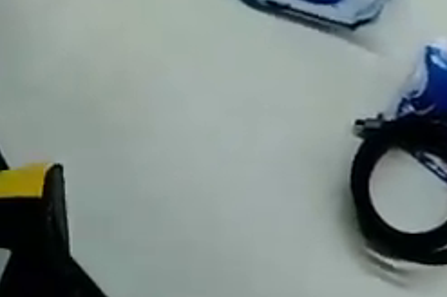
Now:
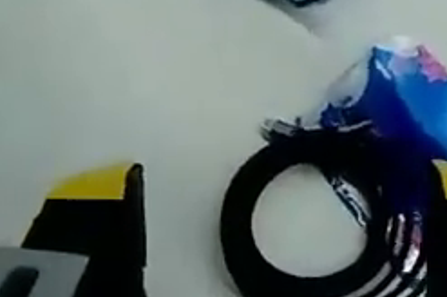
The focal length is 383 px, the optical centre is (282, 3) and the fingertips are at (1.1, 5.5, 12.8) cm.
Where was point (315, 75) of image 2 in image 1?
[381, 80]
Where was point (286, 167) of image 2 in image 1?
[384, 152]
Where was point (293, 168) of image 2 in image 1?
[389, 152]
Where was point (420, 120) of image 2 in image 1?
out of view
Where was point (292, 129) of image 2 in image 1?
[379, 123]
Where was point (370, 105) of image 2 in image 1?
[433, 93]
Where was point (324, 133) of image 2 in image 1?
[406, 119]
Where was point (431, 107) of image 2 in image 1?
out of view
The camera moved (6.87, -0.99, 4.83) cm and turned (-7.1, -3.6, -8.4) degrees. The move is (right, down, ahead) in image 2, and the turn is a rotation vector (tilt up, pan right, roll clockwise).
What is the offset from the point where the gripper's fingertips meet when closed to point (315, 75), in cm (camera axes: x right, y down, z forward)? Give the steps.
Same point in image 1: (381, 80)
Lens distortion: small
With the camera's turn undone = (381, 80) rotated by (7.1, 3.6, 8.4) degrees = (396, 48)
Disparity in x = 396 - 315 = 81 px
Pixels from centre = 396 - 282 = 114 px
Depth = (focal length * move right - pixels from centre * move ahead) / disparity = (383 * 6.87 - 114 * 4.83) / 81 = (2631.21 - 550.62) / 81 = 2080.59 / 81 = 25.7 cm
Right of the camera = (x - centre x) * depth / focal length = (315 - 282) * 25.7 / 383 = 2.2 cm
Down from the camera = (y - centre y) * depth / focal length = (75 - 3) * 25.7 / 383 = 4.8 cm
From the fingertips = (right, down, depth) - fingertips = (2.2, 4.8, 25.7) - (1.1, 5.5, 12.8) = (1.1, -0.7, 12.9) cm
Between the fingers? no
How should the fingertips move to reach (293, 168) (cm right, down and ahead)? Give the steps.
Same point in image 1: (389, 152)
Lens distortion: large, but it has little effect on this depth
With the camera's turn undone = (389, 152) rotated by (7.1, 3.6, 8.4) degrees = (391, 117)
Disparity in x = 391 - 293 = 98 px
Pixels from centre = 391 - 282 = 109 px
Depth = (focal length * move right - pixels from centre * move ahead) / disparity = (383 * 6.87 - 109 * 4.83) / 98 = (2631.21 - 526.47) / 98 = 2104.74 / 98 = 21.5 cm
Right of the camera ~ 0.7 cm
Down from the camera ~ 9.9 cm
From the fingertips = (right, down, depth) - fingertips = (0.7, 9.9, 21.5) - (1.1, 5.5, 12.8) = (-0.4, 4.4, 8.7) cm
Between the fingers? no
